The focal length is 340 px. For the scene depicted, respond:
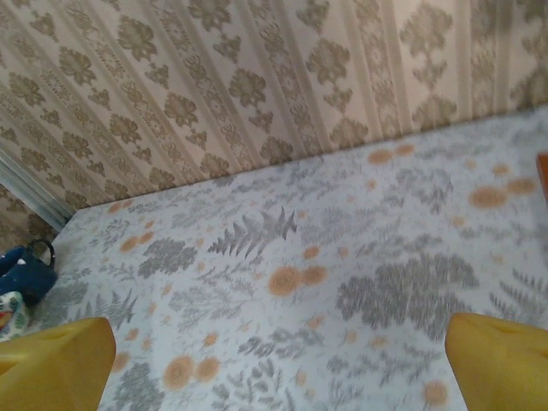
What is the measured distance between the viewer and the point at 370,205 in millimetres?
490

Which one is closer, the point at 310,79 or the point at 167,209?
the point at 310,79

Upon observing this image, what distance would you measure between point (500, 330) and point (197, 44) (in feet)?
1.853

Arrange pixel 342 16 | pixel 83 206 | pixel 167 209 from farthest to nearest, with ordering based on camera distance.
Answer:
pixel 83 206 → pixel 167 209 → pixel 342 16

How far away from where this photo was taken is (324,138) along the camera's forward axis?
61.4 cm

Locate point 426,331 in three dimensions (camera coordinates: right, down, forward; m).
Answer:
(0.153, 0.129, 0.337)

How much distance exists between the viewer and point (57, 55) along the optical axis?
1.904ft

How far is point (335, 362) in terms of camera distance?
13.75 inches

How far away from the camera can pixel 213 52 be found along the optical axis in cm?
53.5

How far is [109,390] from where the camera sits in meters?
0.431

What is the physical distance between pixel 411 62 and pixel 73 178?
2.540ft

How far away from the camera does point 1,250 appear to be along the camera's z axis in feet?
2.510

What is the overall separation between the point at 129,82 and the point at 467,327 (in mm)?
652

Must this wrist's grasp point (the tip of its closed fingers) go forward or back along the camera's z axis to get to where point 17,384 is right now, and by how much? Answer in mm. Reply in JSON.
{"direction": "back", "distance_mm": 32}

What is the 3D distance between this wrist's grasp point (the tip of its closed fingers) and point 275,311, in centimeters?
34.3

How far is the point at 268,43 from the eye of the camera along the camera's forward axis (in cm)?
51.1

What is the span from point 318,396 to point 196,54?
515 millimetres

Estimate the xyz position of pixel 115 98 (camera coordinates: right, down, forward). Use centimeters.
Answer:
(-30.4, -20.0, 62.6)

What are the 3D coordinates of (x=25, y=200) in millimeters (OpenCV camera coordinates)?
(-624, -11, 821)

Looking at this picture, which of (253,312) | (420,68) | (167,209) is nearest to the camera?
(253,312)

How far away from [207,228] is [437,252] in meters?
0.376

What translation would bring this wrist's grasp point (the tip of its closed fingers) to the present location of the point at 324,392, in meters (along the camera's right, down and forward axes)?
(0.046, 0.152, 0.239)

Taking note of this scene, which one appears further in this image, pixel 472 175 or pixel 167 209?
pixel 167 209

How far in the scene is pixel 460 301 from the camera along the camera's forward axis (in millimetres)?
345

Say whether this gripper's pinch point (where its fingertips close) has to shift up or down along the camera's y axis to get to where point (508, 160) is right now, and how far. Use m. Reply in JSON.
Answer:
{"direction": "up", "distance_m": 0.097}

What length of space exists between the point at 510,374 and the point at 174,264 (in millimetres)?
544

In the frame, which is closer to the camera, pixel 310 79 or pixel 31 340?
pixel 31 340
